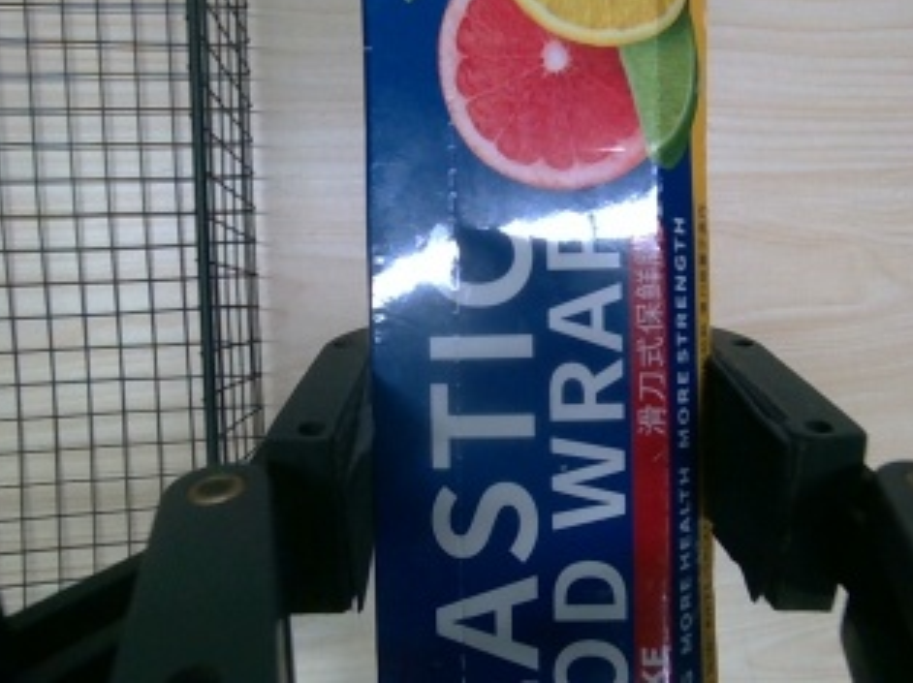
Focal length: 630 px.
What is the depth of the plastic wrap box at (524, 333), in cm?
8.4
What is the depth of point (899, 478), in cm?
6.7
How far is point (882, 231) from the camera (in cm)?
28.4
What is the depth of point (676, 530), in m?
0.083
